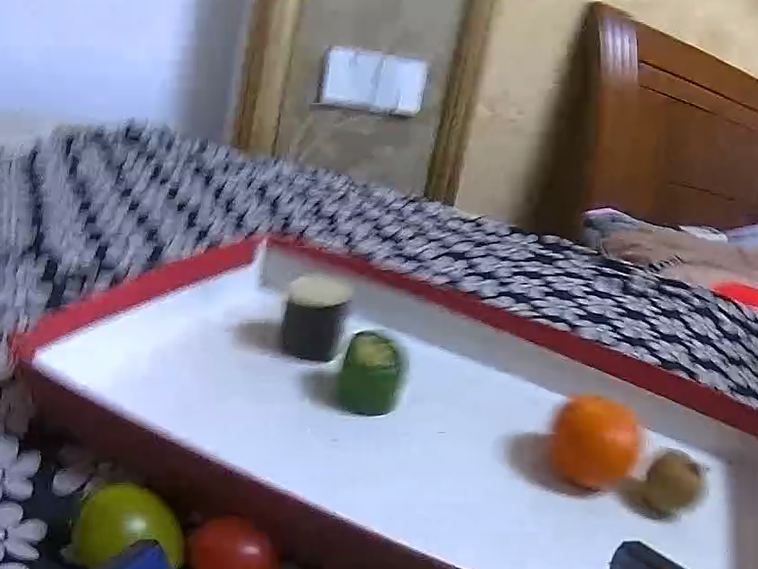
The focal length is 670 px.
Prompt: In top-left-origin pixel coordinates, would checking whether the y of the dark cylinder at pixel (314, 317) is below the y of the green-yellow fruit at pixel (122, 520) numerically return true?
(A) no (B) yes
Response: B

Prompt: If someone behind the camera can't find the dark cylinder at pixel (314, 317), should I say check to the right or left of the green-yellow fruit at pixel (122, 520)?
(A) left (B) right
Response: B

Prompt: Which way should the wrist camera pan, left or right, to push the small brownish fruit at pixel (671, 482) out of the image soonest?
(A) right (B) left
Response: B

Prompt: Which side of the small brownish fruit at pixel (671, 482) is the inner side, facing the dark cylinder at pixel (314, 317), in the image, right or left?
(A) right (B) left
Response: B

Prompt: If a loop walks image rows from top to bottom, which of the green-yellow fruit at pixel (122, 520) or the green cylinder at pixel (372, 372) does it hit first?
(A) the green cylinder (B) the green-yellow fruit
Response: A

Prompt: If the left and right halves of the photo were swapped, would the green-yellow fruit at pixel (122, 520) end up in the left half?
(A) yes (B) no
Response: B

